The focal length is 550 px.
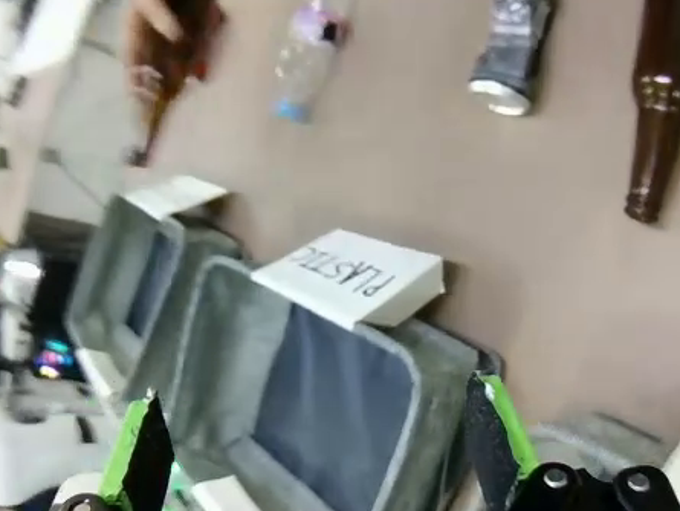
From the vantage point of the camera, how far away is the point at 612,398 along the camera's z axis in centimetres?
33.7

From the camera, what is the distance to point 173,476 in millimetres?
836

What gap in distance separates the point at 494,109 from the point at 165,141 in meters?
0.596

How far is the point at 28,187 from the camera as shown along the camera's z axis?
5.084 ft

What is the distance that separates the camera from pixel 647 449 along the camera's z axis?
28.0cm

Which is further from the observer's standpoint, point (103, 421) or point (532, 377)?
point (103, 421)

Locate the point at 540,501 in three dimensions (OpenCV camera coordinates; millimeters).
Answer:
(39, 46, 94)

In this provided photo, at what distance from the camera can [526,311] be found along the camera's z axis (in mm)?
396

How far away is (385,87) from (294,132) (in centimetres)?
13.5

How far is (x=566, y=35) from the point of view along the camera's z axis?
15.93 inches

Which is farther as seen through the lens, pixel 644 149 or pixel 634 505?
pixel 644 149

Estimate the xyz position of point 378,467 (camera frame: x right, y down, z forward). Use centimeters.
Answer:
(3.4, 17.8, 44.8)

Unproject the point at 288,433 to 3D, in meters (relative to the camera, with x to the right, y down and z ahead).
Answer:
(-0.049, 0.174, 0.527)

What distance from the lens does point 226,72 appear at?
0.770m

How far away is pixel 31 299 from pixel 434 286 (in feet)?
5.253

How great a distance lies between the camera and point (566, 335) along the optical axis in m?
0.371

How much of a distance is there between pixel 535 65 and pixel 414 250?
0.187 meters

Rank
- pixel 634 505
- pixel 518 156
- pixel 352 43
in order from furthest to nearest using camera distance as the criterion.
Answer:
pixel 352 43 > pixel 518 156 > pixel 634 505

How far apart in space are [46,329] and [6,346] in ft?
0.572

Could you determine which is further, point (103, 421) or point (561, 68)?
point (103, 421)

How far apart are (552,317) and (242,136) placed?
46.9cm

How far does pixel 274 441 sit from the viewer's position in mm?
539

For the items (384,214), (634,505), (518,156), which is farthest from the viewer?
(384,214)
